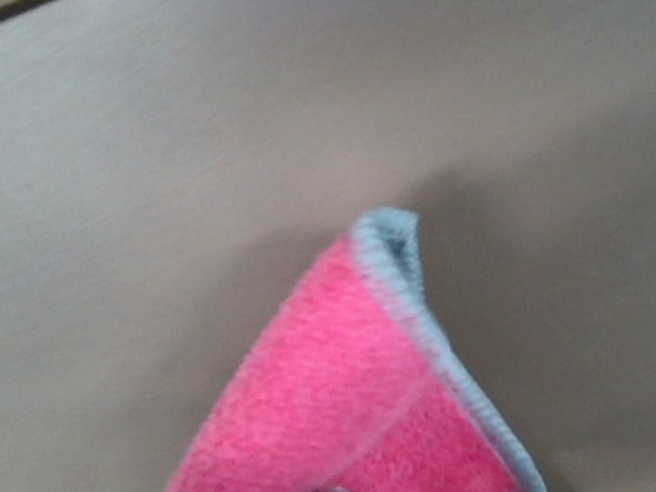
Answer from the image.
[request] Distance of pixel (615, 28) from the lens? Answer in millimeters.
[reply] 148
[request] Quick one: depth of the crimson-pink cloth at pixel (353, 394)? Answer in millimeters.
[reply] 135
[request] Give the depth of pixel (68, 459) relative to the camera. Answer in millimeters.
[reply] 181
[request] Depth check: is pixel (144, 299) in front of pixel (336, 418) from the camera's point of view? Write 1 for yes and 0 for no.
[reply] 0
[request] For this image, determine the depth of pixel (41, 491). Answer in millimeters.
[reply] 184
